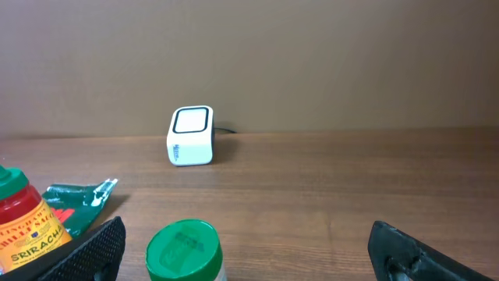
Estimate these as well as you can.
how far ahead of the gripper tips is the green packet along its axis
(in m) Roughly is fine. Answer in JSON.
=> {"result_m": 0.25}
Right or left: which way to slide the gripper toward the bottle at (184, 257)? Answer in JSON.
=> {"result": "left"}
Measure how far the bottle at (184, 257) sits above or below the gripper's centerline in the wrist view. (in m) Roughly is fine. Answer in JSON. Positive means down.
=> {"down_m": 0.11}
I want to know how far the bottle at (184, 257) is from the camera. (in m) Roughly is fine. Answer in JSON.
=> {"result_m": 0.21}
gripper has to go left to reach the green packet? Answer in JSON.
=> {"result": true}
